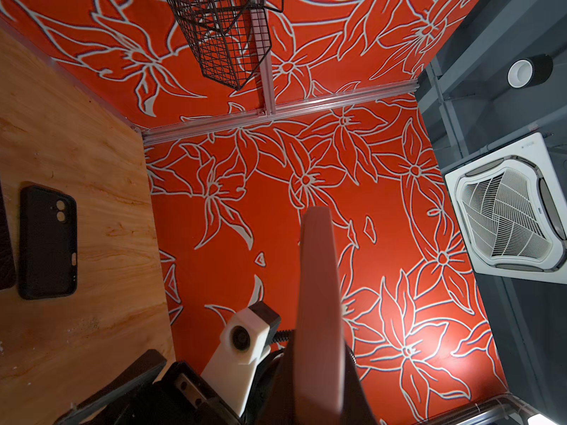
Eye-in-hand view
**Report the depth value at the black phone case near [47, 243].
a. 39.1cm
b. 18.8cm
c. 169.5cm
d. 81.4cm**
a

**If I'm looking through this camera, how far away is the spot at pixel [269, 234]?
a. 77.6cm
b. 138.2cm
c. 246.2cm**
a

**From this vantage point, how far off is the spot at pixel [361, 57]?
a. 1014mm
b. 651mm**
b

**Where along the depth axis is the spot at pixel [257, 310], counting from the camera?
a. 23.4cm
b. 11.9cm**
a

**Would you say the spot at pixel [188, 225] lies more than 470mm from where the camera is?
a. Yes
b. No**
a

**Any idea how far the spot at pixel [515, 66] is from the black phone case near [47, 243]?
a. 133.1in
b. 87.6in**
b

